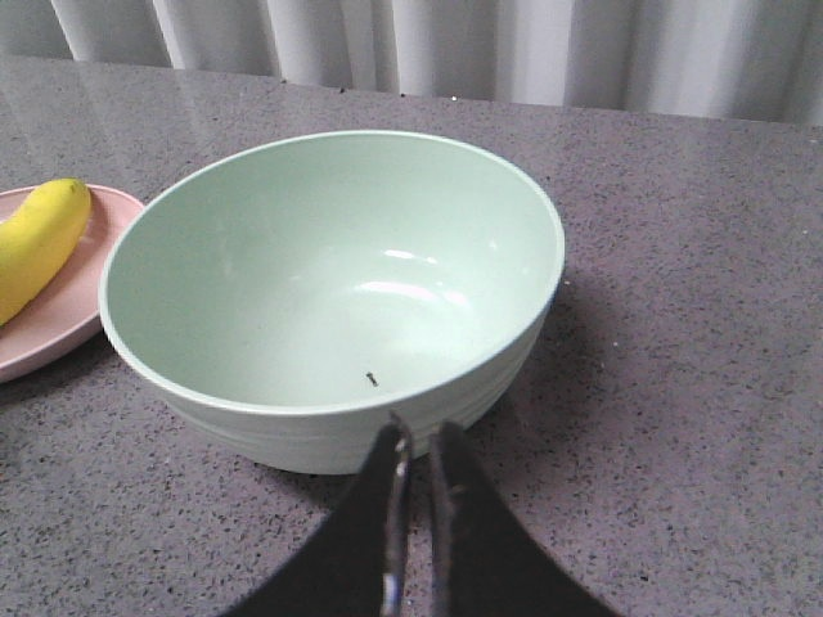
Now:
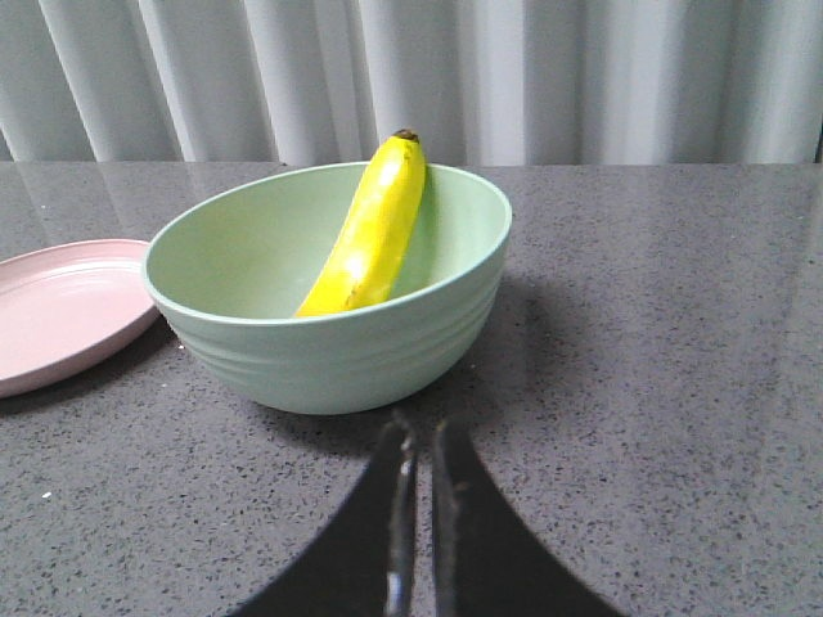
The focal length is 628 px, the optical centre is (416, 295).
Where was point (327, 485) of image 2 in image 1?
hidden
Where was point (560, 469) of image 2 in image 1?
[593, 558]
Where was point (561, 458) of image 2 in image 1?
[595, 541]
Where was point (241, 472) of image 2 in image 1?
[223, 524]
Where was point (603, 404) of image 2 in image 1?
[647, 466]
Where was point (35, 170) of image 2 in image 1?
[4, 67]
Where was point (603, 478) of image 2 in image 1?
[644, 576]
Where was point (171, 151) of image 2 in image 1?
[158, 51]
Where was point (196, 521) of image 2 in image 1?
[170, 589]
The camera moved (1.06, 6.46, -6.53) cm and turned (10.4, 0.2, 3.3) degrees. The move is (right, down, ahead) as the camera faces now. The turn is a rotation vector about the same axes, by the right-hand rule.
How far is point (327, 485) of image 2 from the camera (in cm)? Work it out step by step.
In image 1: hidden, so can't triangulate
Depth ≈ 30.8 cm
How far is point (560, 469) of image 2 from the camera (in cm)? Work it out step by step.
In image 1: (593, 558)
Lens distortion: small
With the camera's turn undone = (593, 558) rotated by (-10.4, -0.2, -3.3) degrees = (628, 692)
Parallax in y = 692 − 469 = 223 px
Pixels from centre = 692 − 295 = 397 px
Depth = (focal length × move down − pixels from centre × move ahead) ÷ parallax = (628 × 6.46 − 397 × (-6.53)) ÷ 223 = (4056.88 − (-2592.41)) ÷ 223 = 6649.29 ÷ 223 = 29.8 cm
